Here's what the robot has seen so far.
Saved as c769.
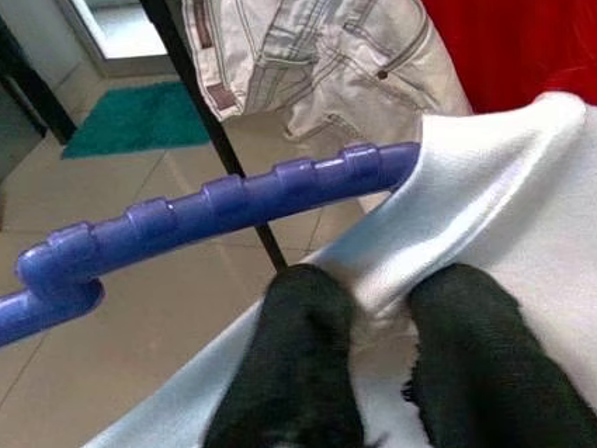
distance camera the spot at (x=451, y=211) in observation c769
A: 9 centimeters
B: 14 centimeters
A

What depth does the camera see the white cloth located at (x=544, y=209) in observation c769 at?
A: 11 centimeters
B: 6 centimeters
A

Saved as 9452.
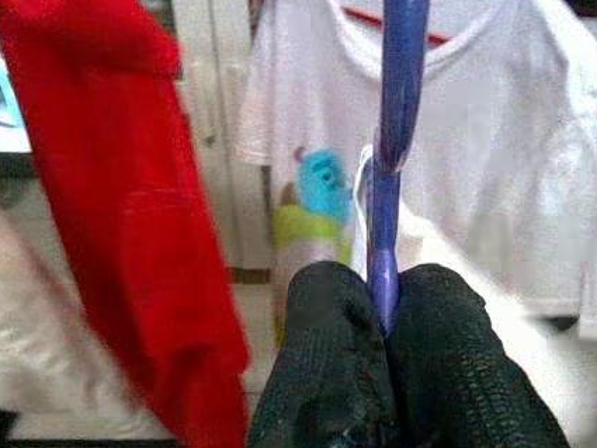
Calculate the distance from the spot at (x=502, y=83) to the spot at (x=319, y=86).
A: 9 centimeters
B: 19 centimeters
B

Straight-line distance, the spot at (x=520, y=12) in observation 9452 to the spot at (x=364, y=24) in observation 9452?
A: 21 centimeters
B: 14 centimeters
B

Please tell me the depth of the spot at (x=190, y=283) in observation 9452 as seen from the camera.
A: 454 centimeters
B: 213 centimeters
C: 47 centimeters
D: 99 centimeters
C

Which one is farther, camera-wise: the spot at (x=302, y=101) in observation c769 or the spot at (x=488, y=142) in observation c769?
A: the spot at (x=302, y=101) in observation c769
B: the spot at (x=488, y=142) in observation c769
A

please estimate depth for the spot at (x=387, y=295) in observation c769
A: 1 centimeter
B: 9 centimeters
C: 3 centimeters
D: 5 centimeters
B

